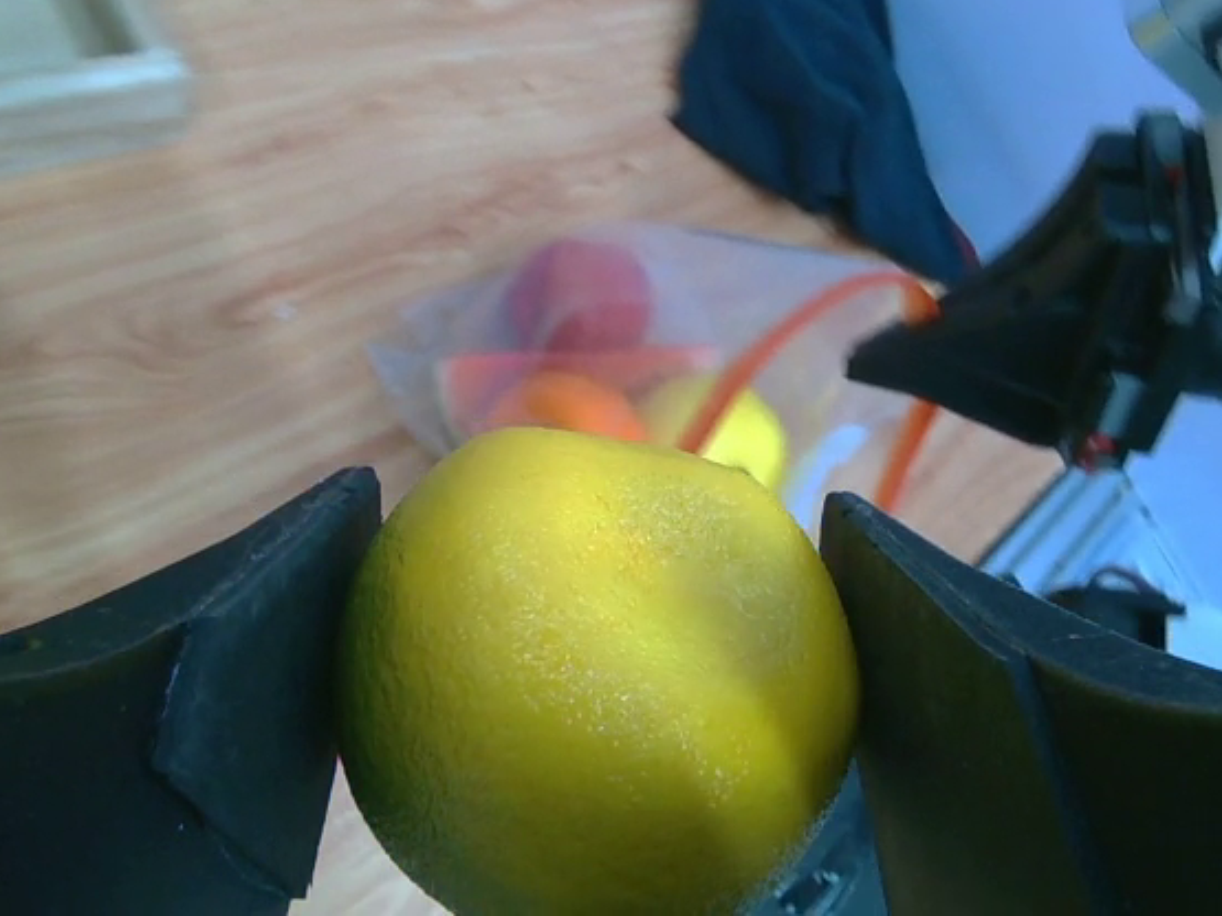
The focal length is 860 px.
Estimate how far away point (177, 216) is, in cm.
43.1
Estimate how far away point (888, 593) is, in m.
0.110
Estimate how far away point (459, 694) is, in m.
0.097
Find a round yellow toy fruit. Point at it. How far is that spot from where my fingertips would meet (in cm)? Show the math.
Where the fingertips would meet: at (601, 502), depth: about 14.9 cm
Round yellow toy fruit: at (599, 663), depth: about 9.8 cm
Forward = object depth - fingertip depth = 9.8 - 14.9 = -5.1 cm
Right of the fingertips: about 0.0 cm
Down from the fingertips: about 1.2 cm
Total distance = sqrt(forward^2 + right^2 + down^2) = sqrt((-5.1)^2 + 0.0^2 + 1.2^2) = 5.2 cm
